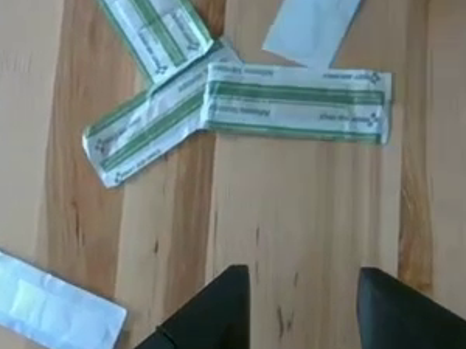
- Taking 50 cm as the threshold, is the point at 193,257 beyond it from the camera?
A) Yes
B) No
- B
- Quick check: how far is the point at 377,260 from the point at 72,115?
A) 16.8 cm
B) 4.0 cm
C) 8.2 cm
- A
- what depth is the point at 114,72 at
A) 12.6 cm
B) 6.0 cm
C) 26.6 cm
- C
